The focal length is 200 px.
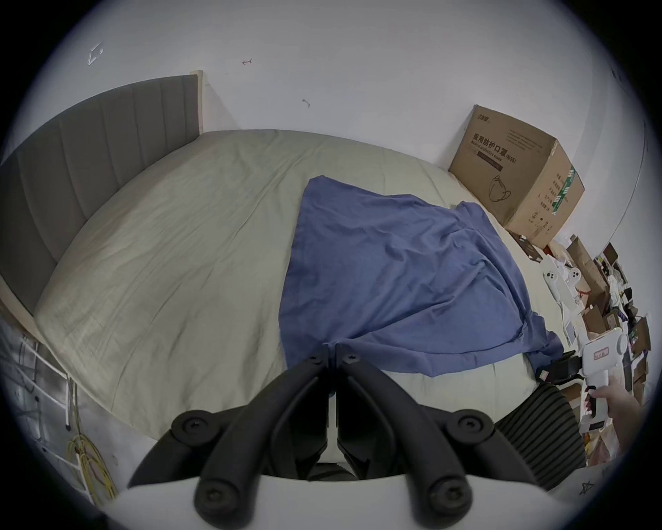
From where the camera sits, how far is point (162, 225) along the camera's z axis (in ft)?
0.925

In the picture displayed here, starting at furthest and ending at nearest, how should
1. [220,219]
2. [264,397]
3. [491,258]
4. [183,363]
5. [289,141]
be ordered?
[289,141] > [491,258] > [220,219] > [183,363] > [264,397]

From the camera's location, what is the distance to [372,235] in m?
0.349

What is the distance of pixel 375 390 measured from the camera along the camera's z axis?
0.207ft

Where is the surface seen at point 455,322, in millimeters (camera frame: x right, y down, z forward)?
(191, 87, 254)

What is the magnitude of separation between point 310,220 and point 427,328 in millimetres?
260

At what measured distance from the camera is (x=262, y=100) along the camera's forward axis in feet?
2.403

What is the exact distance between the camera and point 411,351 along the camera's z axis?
0.208 m

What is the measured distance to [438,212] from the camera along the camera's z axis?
0.487m

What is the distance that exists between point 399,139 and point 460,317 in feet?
3.448

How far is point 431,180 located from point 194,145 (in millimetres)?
1045

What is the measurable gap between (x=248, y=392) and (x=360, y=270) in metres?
0.219

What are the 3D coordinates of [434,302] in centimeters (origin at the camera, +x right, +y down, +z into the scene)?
(15.8, 5.6, 27.1)

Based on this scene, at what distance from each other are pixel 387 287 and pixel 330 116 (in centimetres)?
98.8

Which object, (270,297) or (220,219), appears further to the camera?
(220,219)

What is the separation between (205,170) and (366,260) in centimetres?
51.4

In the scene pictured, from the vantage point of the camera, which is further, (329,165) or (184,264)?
(329,165)

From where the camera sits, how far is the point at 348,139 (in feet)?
2.970

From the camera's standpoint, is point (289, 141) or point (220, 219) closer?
point (220, 219)

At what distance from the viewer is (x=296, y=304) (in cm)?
23.6

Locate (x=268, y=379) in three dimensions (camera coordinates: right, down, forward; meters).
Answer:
(-0.065, 0.117, 0.175)

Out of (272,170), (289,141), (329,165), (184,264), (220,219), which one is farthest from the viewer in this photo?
(289,141)

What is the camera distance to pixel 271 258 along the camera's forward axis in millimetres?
280
